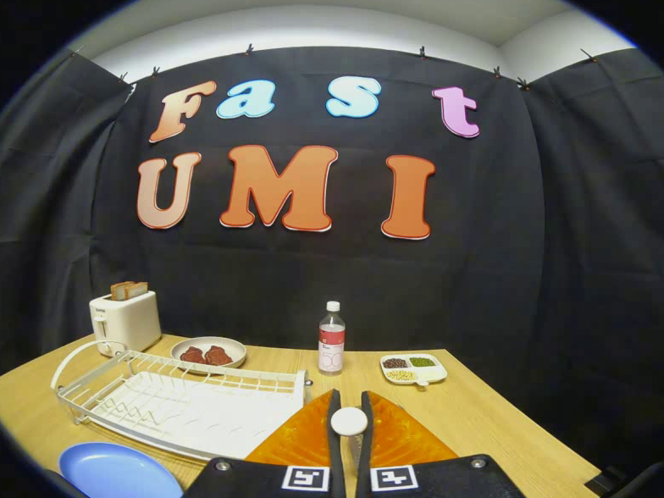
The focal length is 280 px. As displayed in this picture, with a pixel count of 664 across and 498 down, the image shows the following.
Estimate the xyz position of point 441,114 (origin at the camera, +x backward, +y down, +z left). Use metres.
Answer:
(-0.817, -0.557, -0.371)

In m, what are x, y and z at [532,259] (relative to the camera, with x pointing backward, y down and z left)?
(-0.726, 0.019, -0.642)

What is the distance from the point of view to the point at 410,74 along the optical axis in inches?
32.29

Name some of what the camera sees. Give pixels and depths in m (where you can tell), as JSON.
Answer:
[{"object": "spoon", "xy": [349, 423]}, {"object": "blue plate", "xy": [119, 481]}, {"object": "table", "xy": [501, 436], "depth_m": 0.284}, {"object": "white dish rack", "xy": [179, 400], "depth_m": 0.378}]

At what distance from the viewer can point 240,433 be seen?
319 mm

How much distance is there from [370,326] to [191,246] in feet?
2.090

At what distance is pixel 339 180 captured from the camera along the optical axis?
811 mm

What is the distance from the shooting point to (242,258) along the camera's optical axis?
809 millimetres

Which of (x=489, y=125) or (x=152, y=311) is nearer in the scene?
(x=152, y=311)

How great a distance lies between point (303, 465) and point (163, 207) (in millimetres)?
978

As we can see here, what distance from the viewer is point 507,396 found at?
716 mm

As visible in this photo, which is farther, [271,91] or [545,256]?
[271,91]

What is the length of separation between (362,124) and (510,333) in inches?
36.20

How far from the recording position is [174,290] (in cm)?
81.6

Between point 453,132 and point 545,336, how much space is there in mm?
849

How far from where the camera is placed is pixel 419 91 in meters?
0.818

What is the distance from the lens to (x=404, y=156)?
81.3 cm

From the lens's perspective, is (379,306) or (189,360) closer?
(189,360)
